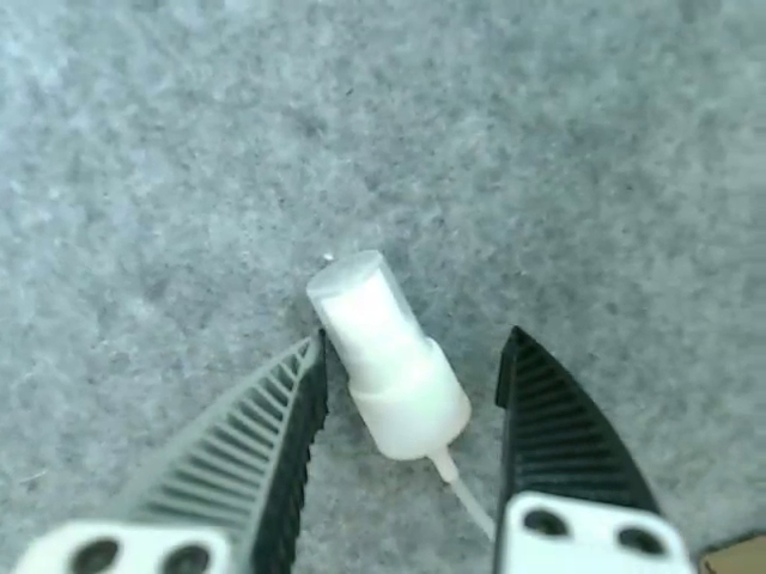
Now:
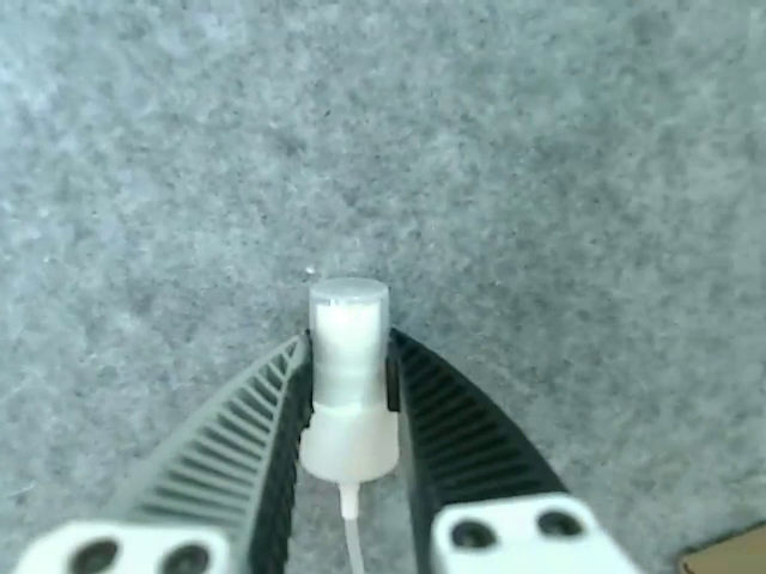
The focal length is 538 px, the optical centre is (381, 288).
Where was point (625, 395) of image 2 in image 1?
[651, 391]
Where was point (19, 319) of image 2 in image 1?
[31, 305]
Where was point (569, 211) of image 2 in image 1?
[601, 198]
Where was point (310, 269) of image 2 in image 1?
[329, 256]
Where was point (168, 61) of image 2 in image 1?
[184, 35]
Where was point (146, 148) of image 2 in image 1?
[161, 127]
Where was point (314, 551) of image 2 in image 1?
[329, 542]
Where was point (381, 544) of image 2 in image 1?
[396, 537]
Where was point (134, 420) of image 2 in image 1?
[147, 408]
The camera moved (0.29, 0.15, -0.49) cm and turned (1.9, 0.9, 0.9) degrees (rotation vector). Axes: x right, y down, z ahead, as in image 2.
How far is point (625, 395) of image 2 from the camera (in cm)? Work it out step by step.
Same point in image 1: (651, 391)
Lens distortion: small
Without the rotation = (651, 391) rotated by (-1.9, -0.9, -0.9) degrees = (644, 405)
Shift in x = 644 - 625 = 19 px
Pixels from centre = 644 - 381 = 263 px
Depth = (focal length * move right - pixels from centre * move ahead) / shift = (538 * 0.29 - 263 * (-0.49)) / 19 = (156.02 - (-128.87)) / 19 = 284.89 / 19 = 15.0 cm
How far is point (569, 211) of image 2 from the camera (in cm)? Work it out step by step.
Same point in image 1: (601, 198)
Lens distortion: small
Without the rotation = (601, 198) rotated by (-1.9, -0.9, -0.9) degrees = (589, 213)
Shift in x = 589 - 569 = 20 px
Pixels from centre = 589 - 381 = 208 px
Depth = (focal length * move right - pixels from centre * move ahead) / shift = (538 * 0.29 - 208 * (-0.49)) / 20 = (156.02 - (-101.92)) / 20 = 257.94 / 20 = 12.9 cm
